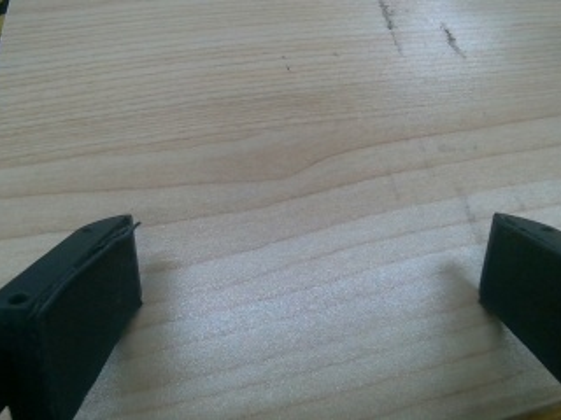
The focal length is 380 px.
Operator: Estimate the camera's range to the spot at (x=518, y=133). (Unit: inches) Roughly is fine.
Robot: 5 in
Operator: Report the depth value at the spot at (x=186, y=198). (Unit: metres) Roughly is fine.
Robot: 0.11 m
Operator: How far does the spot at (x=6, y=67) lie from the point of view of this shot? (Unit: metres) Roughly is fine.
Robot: 0.14 m
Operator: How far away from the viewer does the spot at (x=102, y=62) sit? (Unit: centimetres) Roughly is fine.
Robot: 14 cm
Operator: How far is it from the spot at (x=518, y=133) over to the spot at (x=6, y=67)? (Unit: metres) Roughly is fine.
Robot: 0.18 m
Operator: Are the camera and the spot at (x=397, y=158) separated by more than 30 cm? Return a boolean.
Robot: false
